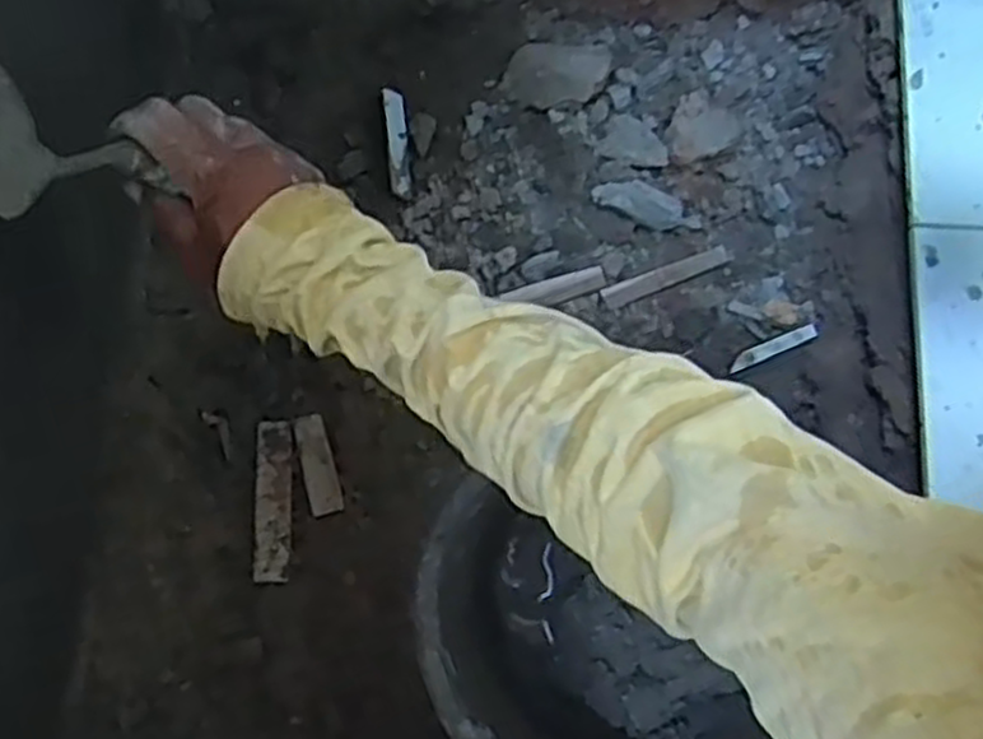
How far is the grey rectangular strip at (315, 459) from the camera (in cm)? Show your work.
Edges: (305, 416), (329, 514)
Real size ≈ 7.6 cm
Apparent size = √((329 − 305)² + (514 − 416)²) = 101 px
Focal length ≈ 940 px
Depth = focal length × real size ÷ apparent size = 940 × 7.6 ÷ 101 = 70.7 cm
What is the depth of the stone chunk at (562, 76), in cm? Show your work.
Edges: (504, 73), (606, 78)
Real size ≈ 8.2 cm
Apparent size = √((606 − 504)² + (78 − 73)²) = 102 px
Depth = focal length × real size ÷ apparent size = 940 × 8.2 ÷ 102 = 75.6 cm
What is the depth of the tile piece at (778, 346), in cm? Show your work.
Edges: (729, 368), (816, 329)
Real size ≈ 7.2 cm
Apparent size = √((816 − 729)² + (368 − 329)²) = 95 px
Depth = focal length × real size ÷ apparent size = 940 × 7.2 ÷ 95 = 71.2 cm
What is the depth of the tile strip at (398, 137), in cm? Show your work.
Edges: (392, 89), (402, 199)
Real size ≈ 8.7 cm
Apparent size = √((402 − 392)² + (199 − 89)²) = 110 px
Depth = focal length × real size ÷ apparent size = 940 × 8.7 ÷ 110 = 74.3 cm
